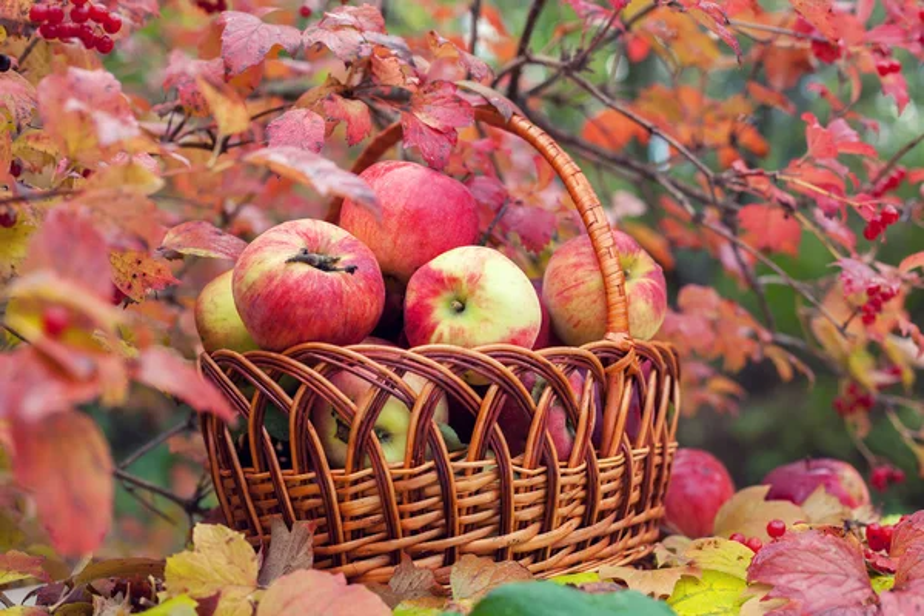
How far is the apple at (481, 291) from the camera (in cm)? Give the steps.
Edge pixels: (403, 304), (541, 304)
Physical span ≈ 7.4 cm
Span in pixels = 541 - 403 = 138 px
Focal length ≈ 2460 px
Depth = focal length * physical span / span in pixels = 2460 * 7.4 / 138 = 131.9 cm
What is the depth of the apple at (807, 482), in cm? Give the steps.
Edge pixels: (762, 482), (868, 490)
Physical span ≈ 6.6 cm
Span in pixels = sqrt((868 - 762)^2 + (490 - 482)^2) = 106 px
Depth = focal length * physical span / span in pixels = 2460 * 6.6 / 106 = 153.2 cm
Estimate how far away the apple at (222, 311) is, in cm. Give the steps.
Edge pixels: (218, 275), (244, 353)
Physical span ≈ 4.5 cm
Span in pixels = sqrt((244 - 218)^2 + (353 - 275)^2) = 82 px
Depth = focal length * physical span / span in pixels = 2460 * 4.5 / 82 = 135.0 cm
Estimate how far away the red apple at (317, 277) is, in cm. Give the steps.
Edge pixels: (231, 282), (384, 283)
Physical span ≈ 8.2 cm
Span in pixels = sqrt((384 - 231)^2 + (283 - 282)^2) = 153 px
Depth = focal length * physical span / span in pixels = 2460 * 8.2 / 153 = 131.8 cm
